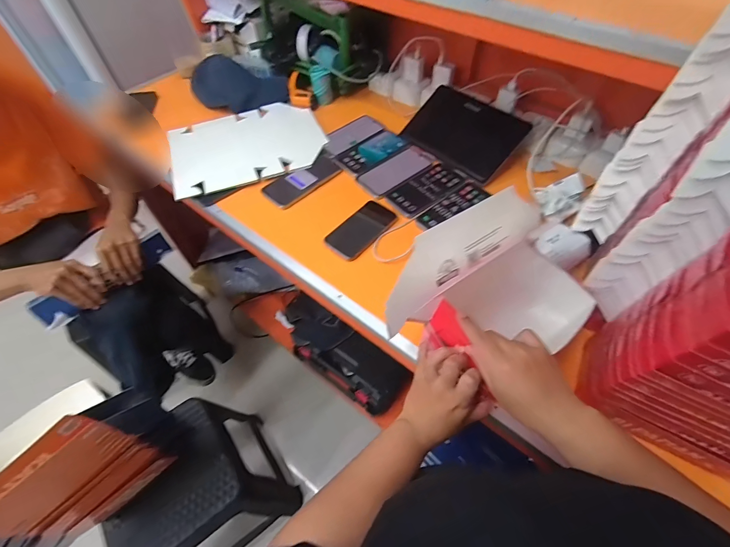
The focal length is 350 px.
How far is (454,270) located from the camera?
0.447 metres

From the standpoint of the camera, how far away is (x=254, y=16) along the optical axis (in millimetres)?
934

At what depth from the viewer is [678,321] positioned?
0.317m

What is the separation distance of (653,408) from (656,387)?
53 mm

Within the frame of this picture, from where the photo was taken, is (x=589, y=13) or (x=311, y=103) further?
(x=311, y=103)

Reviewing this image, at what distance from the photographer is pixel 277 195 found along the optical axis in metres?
0.717

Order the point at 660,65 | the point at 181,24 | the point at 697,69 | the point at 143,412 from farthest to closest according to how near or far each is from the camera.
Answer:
the point at 181,24
the point at 143,412
the point at 660,65
the point at 697,69

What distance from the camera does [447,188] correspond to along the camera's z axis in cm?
71.7

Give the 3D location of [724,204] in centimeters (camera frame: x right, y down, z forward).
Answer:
(32.1, -6.2, 30.9)

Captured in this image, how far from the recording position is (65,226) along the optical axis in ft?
2.917

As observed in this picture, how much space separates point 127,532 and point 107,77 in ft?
3.978

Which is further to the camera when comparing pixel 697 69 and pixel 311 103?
pixel 311 103

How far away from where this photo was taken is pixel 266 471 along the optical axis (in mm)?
1026

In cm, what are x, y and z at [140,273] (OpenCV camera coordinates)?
(-50.1, -0.1, 77.1)

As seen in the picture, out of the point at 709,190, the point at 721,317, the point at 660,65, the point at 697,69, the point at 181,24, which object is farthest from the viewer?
the point at 181,24

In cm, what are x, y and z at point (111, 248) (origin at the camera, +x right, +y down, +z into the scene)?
(-52.6, -5.2, 71.9)

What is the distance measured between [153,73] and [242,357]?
1.108 metres

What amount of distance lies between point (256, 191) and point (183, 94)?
1.636 feet

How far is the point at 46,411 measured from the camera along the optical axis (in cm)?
52.6

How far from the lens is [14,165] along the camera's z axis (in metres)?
0.761

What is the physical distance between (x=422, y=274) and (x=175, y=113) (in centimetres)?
89.7

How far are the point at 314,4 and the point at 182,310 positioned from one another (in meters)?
0.996

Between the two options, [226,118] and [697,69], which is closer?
[697,69]
